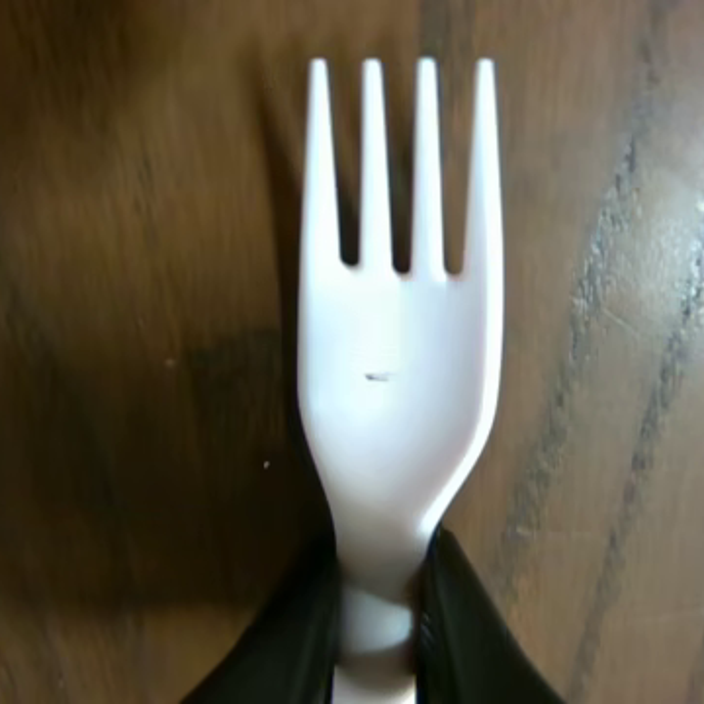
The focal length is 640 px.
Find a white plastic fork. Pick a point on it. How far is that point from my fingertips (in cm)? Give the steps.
Where the fingertips would meet: pixel (374, 582), depth ~ 9.5 cm
White plastic fork: pixel (401, 331), depth ~ 7.8 cm
Forward = object depth - fingertip depth = 7.8 - 9.5 = -1.7 cm
Right of the fingertips ~ 0.3 cm
Down from the fingertips ~ -3.7 cm
Total distance = sqrt(forward**2 + right**2 + down**2) = sqrt((-1.7)**2 + 0.3**2 + (-3.7)**2) = 4.1 cm
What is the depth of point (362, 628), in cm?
8.7
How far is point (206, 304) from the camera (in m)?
0.081
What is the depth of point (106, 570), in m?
0.096
